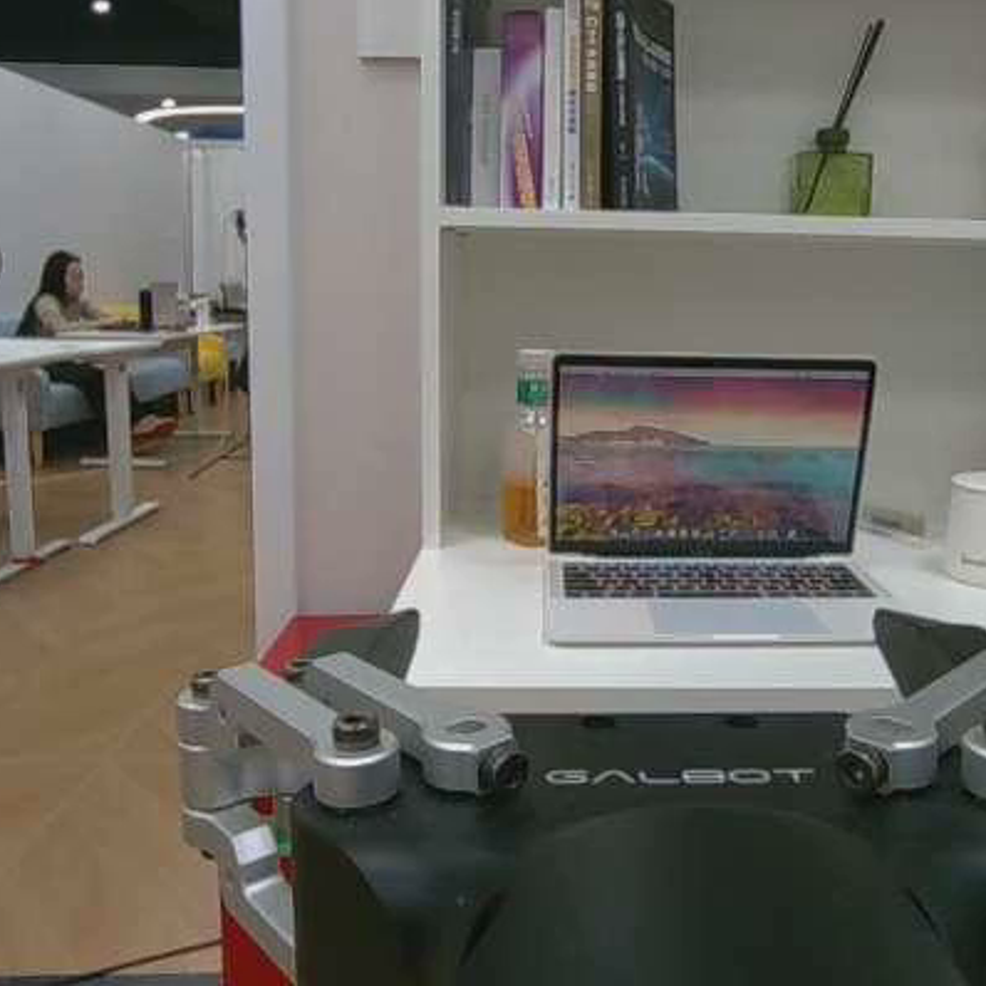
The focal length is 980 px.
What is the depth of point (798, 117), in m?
1.18
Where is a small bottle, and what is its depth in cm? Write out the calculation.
Position in the image: (526, 464)
Endpoints: (522, 543), (530, 350)
Apparent size = √((530 - 522)² + (543 - 350)²) = 193 px
Real size ≈ 19.9 cm
Distance = focal length · real size / apparent size = 980 · 19.9 / 193 = 101.0 cm
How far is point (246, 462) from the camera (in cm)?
505.6
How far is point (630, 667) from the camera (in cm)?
69.8
